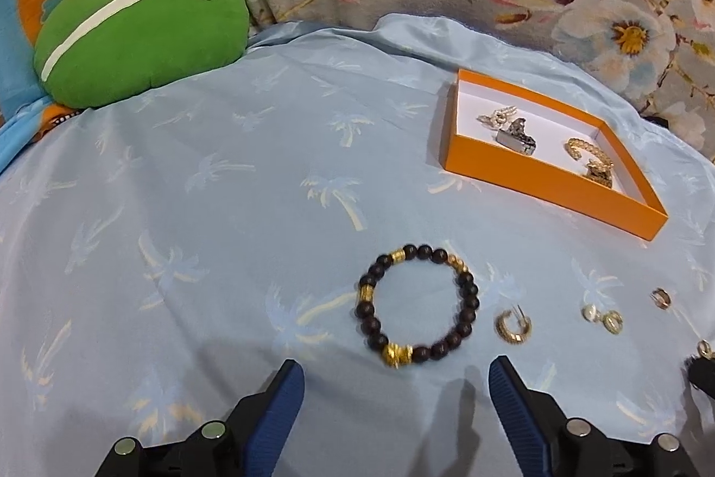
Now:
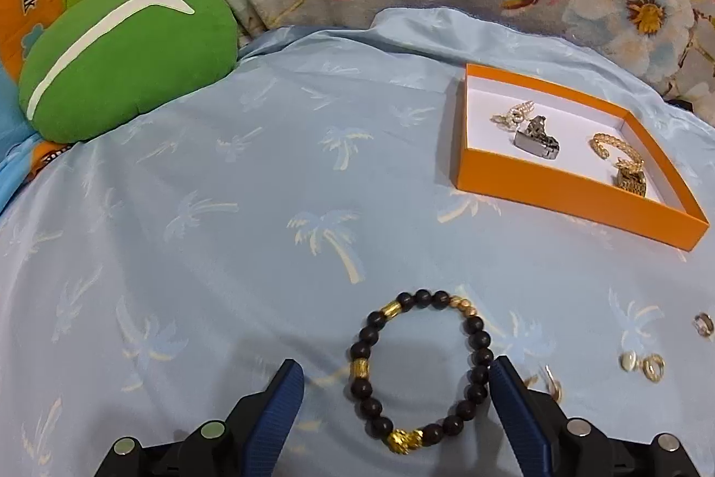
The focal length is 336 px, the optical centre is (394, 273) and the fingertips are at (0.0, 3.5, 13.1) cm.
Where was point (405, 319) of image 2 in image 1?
[408, 265]
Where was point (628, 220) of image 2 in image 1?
[593, 208]
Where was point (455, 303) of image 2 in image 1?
[451, 261]
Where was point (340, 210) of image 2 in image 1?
[345, 177]
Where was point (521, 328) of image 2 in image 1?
[497, 276]
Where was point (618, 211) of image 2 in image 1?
[584, 199]
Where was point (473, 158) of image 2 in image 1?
[460, 144]
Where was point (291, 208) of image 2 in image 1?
[303, 172]
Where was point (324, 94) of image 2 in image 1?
[330, 84]
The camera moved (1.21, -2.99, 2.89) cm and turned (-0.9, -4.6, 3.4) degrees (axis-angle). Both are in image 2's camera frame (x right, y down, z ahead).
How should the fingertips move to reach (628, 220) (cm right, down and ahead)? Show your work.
Match in image 1: (593, 208)
Lens distortion: too large to triangulate
Estimated depth ~ 19.1 cm
Right of the camera ~ 16.4 cm
Down from the camera ~ -3.7 cm
Offset = (right, down, depth) - fingertips = (16.4, -3.7, 19.1) - (0.0, 3.5, 13.1) = (16.4, -7.2, 6.0) cm
Between the fingers? no
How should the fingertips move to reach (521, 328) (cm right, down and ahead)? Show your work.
Match in image 1: (497, 276)
Lens distortion: small
With the camera's turn undone = (497, 276) rotated by (0.9, 4.6, -3.4) degrees = (527, 264)
Parallax in y = 264 - 328 = -64 px
Pixels from centre = 264 - 273 = -9 px
Depth = (focal length * move down - pixels from centre * move ahead) / parallax = (336 * (-2.99) - (-9) * 2.89) / (-64) = (-1004.64 - (-26.01)) / (-64) = -978.63 / (-64) = 15.3 cm
Right of the camera ~ 6.2 cm
Down from the camera ~ 2.7 cm
Offset = (right, down, depth) - fingertips = (6.2, 2.7, 15.3) - (0.0, 3.5, 13.1) = (6.2, -0.8, 2.2) cm
Between the fingers? no
